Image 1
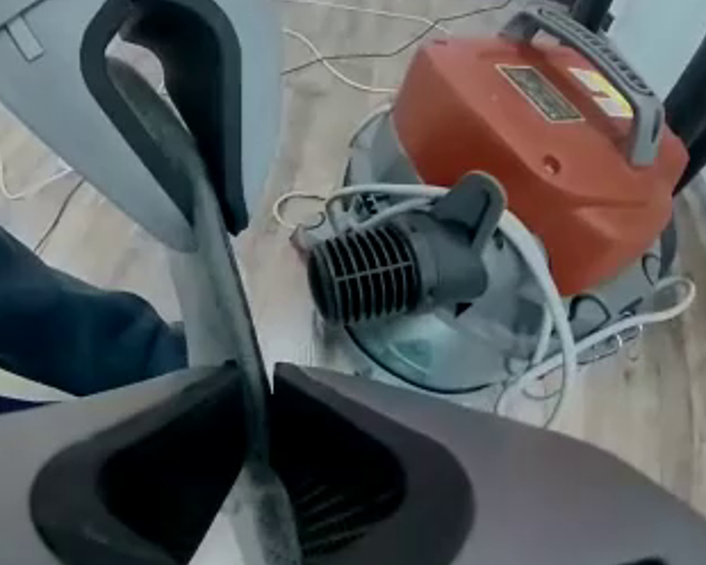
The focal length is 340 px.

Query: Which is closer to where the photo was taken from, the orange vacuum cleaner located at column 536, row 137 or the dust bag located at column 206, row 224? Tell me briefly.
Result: The dust bag is closest.
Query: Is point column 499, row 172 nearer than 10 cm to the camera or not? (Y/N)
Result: N
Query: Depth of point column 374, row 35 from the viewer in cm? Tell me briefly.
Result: I'd say 99.1 cm.
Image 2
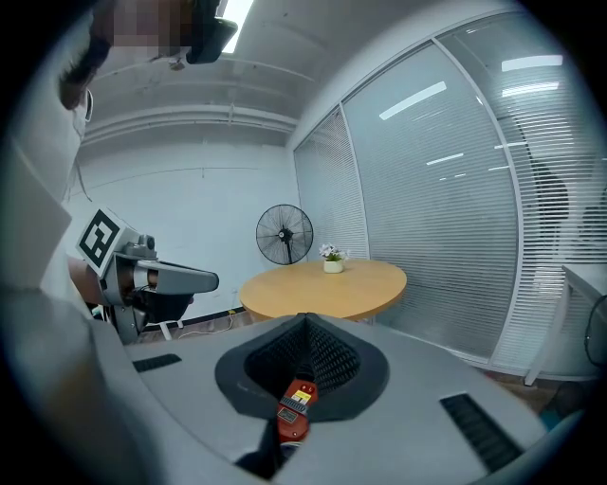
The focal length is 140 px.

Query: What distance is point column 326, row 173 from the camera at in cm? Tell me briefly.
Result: It's about 152.3 cm away.
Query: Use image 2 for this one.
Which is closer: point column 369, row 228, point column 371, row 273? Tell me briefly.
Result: Looks like point column 371, row 273.
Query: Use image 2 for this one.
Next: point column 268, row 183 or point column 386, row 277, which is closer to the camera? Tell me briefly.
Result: I'd say point column 386, row 277.
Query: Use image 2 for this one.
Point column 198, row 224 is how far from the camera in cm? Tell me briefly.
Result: Maybe 163.3 cm.
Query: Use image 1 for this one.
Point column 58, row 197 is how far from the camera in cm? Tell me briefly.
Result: I'd estimate 58.3 cm.
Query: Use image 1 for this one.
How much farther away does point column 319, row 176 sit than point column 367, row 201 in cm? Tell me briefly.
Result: 43.9 cm more distance.
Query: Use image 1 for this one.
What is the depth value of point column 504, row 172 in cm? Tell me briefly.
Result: 18.3 cm or so.
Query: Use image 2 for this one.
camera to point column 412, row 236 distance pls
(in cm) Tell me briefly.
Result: Around 87.8 cm.
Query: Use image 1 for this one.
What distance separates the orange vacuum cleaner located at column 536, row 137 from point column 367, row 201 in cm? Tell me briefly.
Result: 13.0 cm or so.
